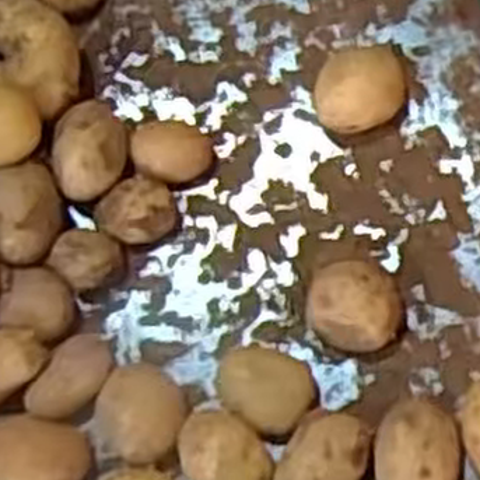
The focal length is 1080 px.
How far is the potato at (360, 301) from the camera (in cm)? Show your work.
Edges: (305, 307), (404, 307)
Actual size ≈ 4.7 cm
Apparent size = 404 - 305 = 99 px
Depth = focal length · actual size / apparent size = 1080 · 4.7 / 99 = 51.3 cm
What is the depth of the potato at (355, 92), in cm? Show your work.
Edges: (312, 91), (409, 91)
Actual size ≈ 4.8 cm
Apparent size = 409 - 312 = 97 px
Depth = focal length · actual size / apparent size = 1080 · 4.8 / 97 = 53.4 cm
